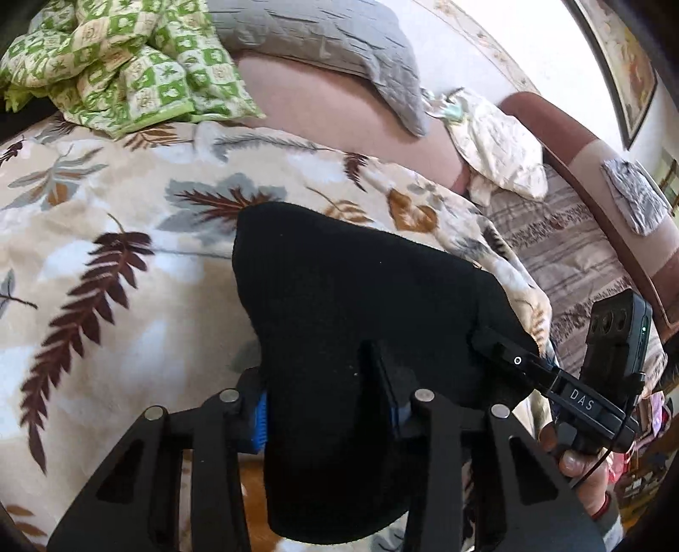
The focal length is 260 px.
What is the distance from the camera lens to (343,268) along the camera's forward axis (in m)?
0.134

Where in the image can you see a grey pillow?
[323,47]

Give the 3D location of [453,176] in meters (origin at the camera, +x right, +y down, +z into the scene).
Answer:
(0.360, -0.286, 0.637)

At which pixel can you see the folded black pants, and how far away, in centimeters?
[340, 306], 12.2 centimeters

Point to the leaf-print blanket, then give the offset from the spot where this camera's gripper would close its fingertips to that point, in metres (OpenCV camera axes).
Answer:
[106,238], offset (-0.192, -0.069, 0.036)

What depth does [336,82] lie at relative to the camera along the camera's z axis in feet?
1.417

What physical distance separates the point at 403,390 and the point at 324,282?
62mm

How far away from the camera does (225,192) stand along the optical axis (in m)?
0.272

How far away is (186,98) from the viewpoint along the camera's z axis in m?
0.282

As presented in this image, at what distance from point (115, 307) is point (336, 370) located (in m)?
0.166

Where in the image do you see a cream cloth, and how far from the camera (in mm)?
(497, 149), 553 mm

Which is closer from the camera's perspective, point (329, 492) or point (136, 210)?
point (329, 492)

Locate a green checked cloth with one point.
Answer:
[115, 64]

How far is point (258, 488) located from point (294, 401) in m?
0.092

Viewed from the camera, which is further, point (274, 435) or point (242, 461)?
point (242, 461)

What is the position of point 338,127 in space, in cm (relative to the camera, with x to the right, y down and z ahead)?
(2.6, -32.3, 49.6)

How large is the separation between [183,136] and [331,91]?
319 mm

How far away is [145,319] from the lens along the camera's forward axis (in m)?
0.154

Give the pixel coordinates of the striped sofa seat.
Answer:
(565, 255)

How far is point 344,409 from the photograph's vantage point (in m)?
0.094

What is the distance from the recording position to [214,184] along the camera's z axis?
0.891ft

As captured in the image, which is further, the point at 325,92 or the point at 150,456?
the point at 325,92

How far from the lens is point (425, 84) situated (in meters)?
0.642
